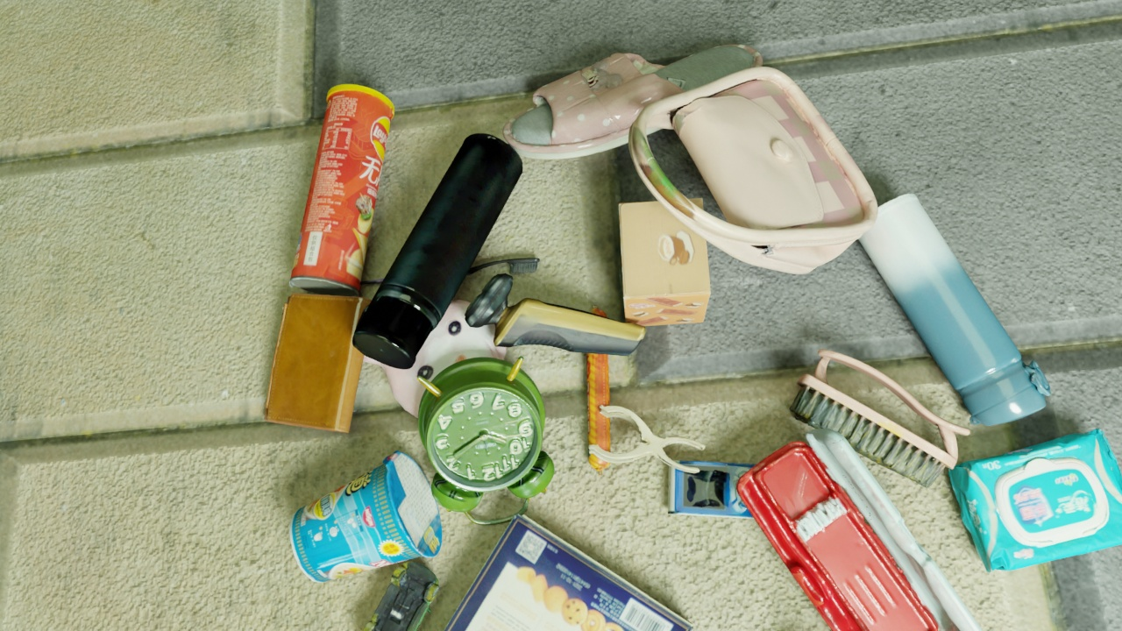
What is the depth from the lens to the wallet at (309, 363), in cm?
78.8
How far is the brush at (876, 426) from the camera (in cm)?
70.6
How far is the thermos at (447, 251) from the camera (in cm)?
77.2
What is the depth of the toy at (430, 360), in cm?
78.1
